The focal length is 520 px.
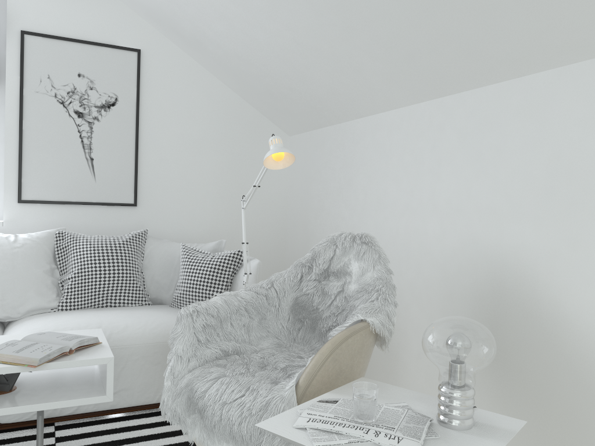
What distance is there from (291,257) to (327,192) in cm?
72

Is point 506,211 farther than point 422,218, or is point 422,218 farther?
point 422,218

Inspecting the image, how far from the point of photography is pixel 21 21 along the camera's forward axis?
3.20 meters

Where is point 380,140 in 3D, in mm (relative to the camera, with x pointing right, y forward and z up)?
(474, 2948, 474)

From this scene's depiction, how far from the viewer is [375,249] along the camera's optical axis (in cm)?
218

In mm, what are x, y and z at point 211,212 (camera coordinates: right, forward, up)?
(-635, 3790, 75)

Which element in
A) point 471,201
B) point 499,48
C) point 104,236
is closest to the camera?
point 499,48

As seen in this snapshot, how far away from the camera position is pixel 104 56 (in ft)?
11.2

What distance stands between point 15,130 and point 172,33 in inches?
46.6

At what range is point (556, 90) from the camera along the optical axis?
1933 mm

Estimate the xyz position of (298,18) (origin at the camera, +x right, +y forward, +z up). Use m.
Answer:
(0.01, 2.54, 1.01)

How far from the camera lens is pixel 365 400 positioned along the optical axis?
4.19 feet

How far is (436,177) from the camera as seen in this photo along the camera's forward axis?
8.27ft

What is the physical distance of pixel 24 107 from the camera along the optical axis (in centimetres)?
322

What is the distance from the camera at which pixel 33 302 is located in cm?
275

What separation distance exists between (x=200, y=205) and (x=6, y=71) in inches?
58.0

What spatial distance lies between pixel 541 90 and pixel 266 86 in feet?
6.19

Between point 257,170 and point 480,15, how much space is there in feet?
7.51

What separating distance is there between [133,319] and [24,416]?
2.10 feet

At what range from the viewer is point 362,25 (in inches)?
91.4

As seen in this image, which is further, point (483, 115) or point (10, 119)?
point (10, 119)

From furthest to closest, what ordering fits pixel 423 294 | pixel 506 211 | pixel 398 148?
1. pixel 398 148
2. pixel 423 294
3. pixel 506 211

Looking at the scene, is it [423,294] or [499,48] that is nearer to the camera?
[499,48]
